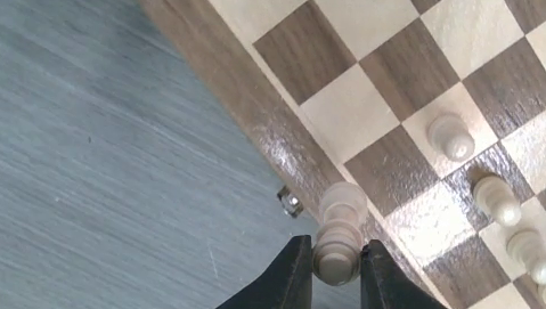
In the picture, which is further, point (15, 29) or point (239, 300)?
point (15, 29)

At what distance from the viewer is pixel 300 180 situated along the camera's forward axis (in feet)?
0.70

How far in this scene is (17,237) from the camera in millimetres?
267

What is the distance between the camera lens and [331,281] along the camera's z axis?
142 mm

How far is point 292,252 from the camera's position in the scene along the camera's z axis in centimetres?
12.2

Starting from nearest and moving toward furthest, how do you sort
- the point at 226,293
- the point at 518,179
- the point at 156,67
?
the point at 518,179 < the point at 156,67 < the point at 226,293

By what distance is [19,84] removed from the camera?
0.25 metres

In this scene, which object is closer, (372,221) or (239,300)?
(239,300)

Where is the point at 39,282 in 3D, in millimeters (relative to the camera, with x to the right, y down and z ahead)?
(-120, 67, 272)

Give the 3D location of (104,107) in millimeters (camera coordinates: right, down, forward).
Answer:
(-77, -21, 244)

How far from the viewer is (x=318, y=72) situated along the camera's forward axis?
0.661 feet

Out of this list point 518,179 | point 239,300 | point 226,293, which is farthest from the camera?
point 226,293

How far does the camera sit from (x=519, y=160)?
0.20 m

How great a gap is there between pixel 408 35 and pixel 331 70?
3.4cm

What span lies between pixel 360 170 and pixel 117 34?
12.4cm

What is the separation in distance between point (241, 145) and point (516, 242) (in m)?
0.13

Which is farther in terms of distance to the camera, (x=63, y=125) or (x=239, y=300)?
(x=63, y=125)

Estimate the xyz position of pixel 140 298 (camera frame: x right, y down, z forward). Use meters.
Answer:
(-0.069, 0.076, 0.267)

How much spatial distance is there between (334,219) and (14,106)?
0.17 metres

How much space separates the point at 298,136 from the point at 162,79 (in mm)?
71

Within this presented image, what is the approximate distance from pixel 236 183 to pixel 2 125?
0.368ft

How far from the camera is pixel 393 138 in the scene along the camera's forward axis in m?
0.20

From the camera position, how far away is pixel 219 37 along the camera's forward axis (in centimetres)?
20.4
